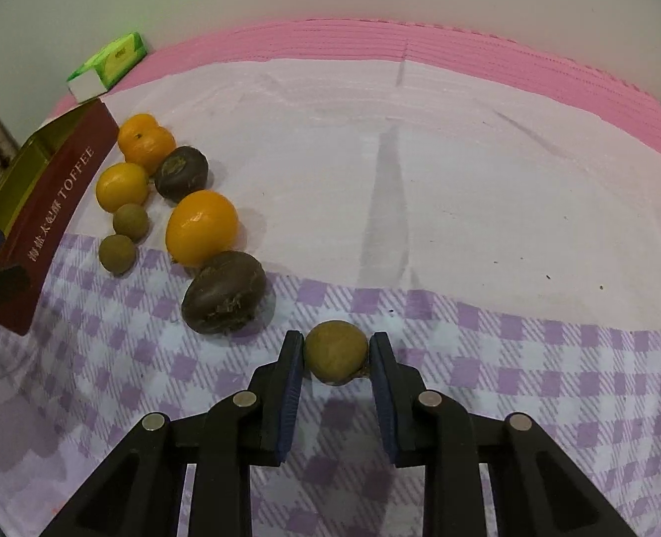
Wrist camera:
Okay, the surface at (117, 299) versus the surface at (412, 347): which one's closer to the camera? Answer in a sentence.
Answer:
In this photo, of the surface at (117, 299) and the surface at (412, 347), the one closer to the camera is the surface at (412, 347).
Please tell me the depth of the surface at (223, 336) as seen from the camera. Round it. Answer in a sentence.
Answer:
Looking through the camera, the surface at (223, 336) is about 13 centimeters away.
Along the viewing direction, how far away is the surface at (93, 317)? Round it. Answer in a sentence.
Answer:
Along the camera's viewing axis, the surface at (93, 317) is 14 centimeters out.
Depth reading at the surface at (510, 347)? Round it. Tell me briefly.
Answer:
The depth of the surface at (510, 347) is 12 centimeters.
Let me know the depth of the surface at (469, 123). Round it. Answer in a sentence.
Answer:
From where the picture was taken, the surface at (469, 123) is about 19 centimeters away.
Can you tell if the surface at (589, 347) is more than 5 centimeters away from the camera? Write 1 for yes and 0 for no.
Answer:
1
Any idea how far the surface at (223, 336) is from the surface at (469, 123)? Round it. Answer in a sentence.
Answer:
The 3D distance between the surface at (223, 336) and the surface at (469, 123) comes to 21 centimeters.
